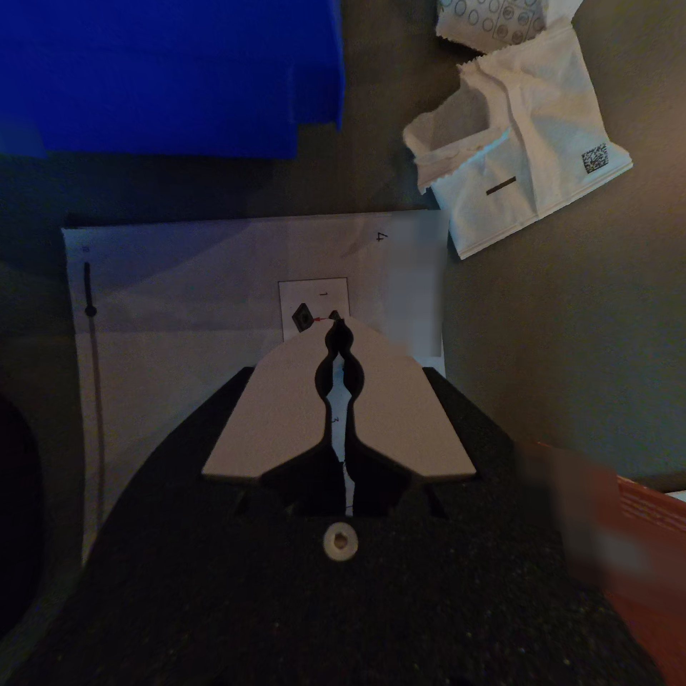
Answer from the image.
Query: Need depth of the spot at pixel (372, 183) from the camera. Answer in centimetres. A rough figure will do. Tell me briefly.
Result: Close to 15 centimetres.
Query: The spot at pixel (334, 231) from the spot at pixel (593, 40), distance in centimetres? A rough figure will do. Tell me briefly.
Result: My estimate is 19 centimetres.
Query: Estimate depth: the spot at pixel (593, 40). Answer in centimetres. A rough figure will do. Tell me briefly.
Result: The spot at pixel (593, 40) sits about 17 centimetres away.
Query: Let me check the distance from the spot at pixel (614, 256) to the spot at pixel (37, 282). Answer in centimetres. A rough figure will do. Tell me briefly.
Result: 30 centimetres or so.
